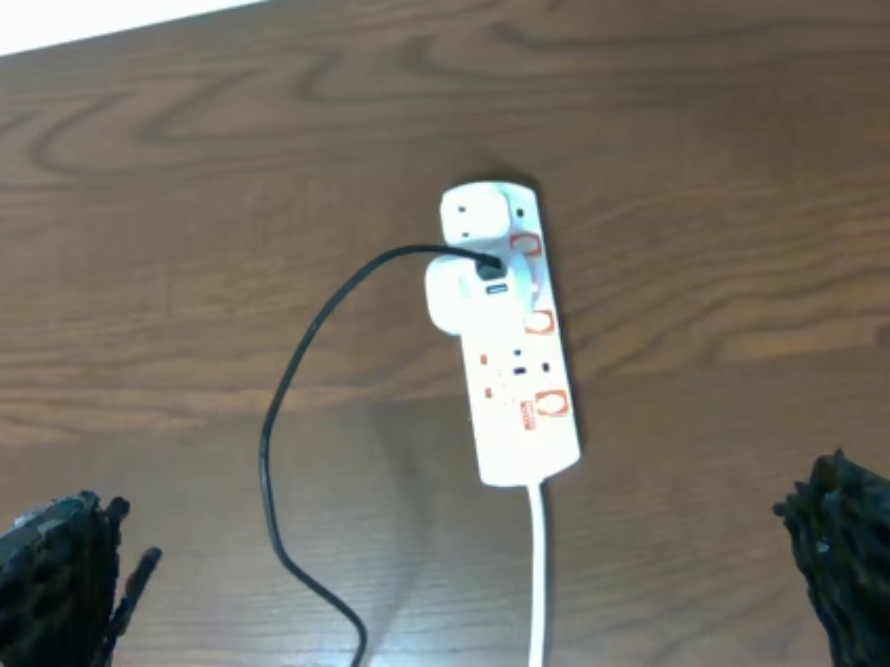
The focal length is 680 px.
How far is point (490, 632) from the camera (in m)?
0.44
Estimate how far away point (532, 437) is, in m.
0.44
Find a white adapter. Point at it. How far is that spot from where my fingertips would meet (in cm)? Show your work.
Where the fingertips would meet: at (432, 536), depth ≈ 9.5 cm
White adapter: at (490, 309), depth ≈ 42.9 cm
Ahead = object depth - fingertip depth = 42.9 - 9.5 = 33.4 cm
Right of the fingertips ≈ 3.6 cm
Down from the fingertips ≈ -2.0 cm
Distance = √(ahead² + right² + down²) = √(33.4² + 3.6² + (-2.0)²) = 33.7 cm
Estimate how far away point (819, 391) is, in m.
0.44
